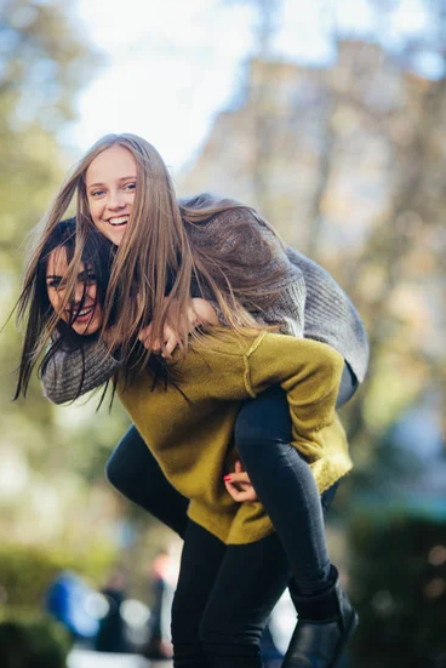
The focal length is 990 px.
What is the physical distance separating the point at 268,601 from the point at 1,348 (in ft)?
46.6

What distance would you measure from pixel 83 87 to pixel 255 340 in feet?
38.2

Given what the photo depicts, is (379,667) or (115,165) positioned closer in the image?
(115,165)

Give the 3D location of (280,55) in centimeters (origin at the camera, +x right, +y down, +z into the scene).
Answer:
(77, -373, 1329)

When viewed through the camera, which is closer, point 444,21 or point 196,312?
point 196,312

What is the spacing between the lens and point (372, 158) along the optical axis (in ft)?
45.6

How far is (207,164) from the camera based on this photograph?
14.0 m

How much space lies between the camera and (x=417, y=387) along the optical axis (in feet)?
54.5

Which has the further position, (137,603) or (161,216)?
(137,603)

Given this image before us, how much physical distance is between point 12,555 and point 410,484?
11.8 metres

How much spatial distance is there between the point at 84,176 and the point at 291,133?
39.0ft

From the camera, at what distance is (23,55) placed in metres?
13.1

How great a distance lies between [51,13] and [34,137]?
165 cm

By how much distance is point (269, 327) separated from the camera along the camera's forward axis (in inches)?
88.4

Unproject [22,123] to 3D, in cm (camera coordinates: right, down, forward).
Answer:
(-274, -288, 1357)

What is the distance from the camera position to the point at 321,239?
13.8 m

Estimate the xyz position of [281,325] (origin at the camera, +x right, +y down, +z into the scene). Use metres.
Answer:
(0.13, -0.02, 2.28)

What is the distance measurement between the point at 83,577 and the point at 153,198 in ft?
47.1

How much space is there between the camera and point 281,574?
2359 millimetres

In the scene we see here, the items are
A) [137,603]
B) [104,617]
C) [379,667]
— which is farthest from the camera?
[137,603]

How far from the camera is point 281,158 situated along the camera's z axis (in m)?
13.9

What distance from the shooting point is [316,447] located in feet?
7.61

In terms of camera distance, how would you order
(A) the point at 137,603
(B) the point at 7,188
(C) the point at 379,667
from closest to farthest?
(C) the point at 379,667
(B) the point at 7,188
(A) the point at 137,603
